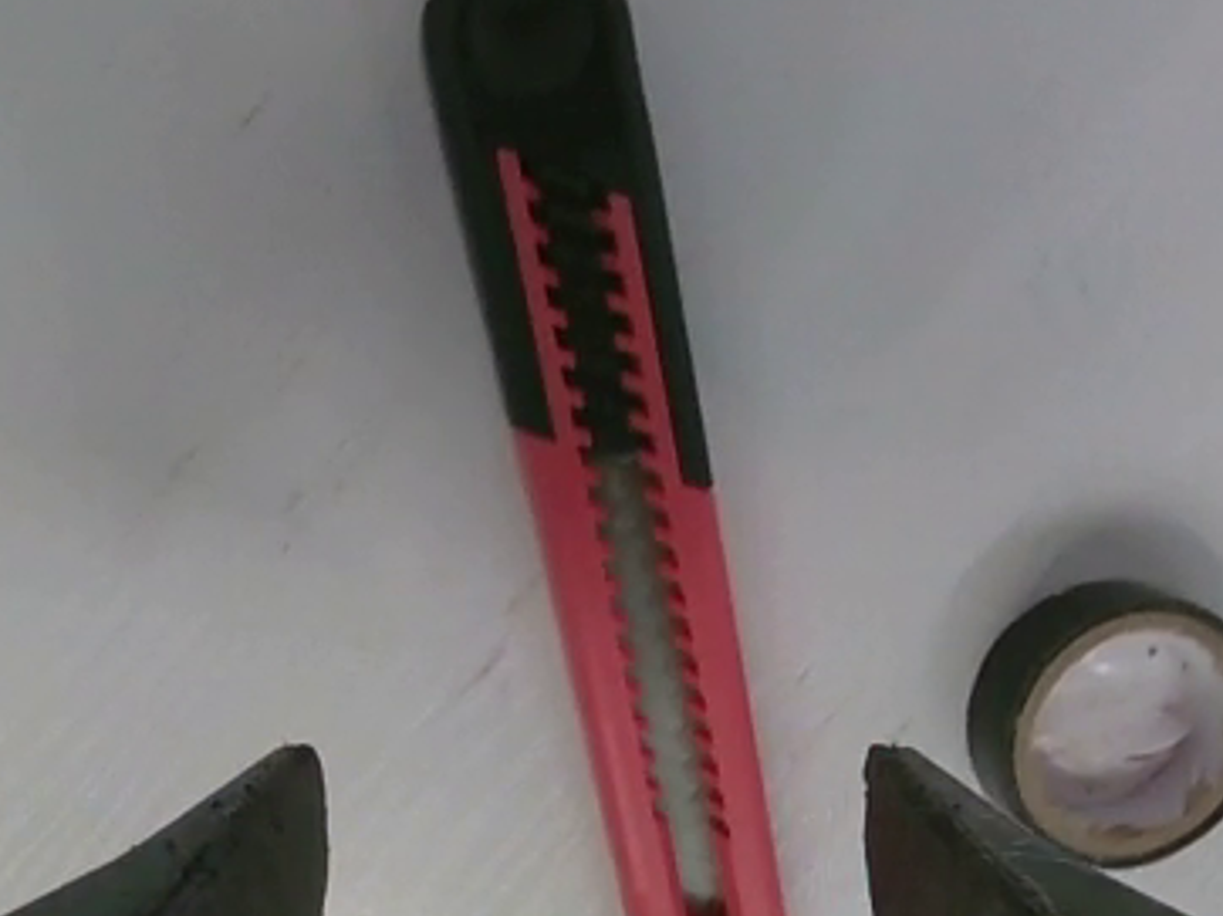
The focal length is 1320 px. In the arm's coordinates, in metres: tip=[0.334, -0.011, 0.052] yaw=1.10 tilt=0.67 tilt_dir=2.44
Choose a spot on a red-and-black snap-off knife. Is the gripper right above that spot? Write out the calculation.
Red-and-black snap-off knife: at (528, 21)
Spot straight below the gripper: (546, 694)
Gap right in the image ≈ -0.003 m
Gap up in the image ≈ 0.085 m
Image right, in the arm's axes = (cos(yaw), sin(yaw)) = (cos(1.10), sin(1.10)) = (0.454, 0.891)
Image up, in the arm's axes = (-sin(yaw), cos(yaw)) = (-0.891, 0.454)
Move = gap right × image right + gap up × image up = -0.003 × (0.454, 0.891) + 0.085 × (-0.891, 0.454) = (-0.077, 0.036) m
Goal = tip + move = (0.334, -0.011) + (-0.077, 0.036) = (0.257, 0.025) m
Length of the move = √((-0.077)² + 0.036²) = 0.085 m
Lined up (within 0.02 m)? 0.085 ≥ 0.02, so no
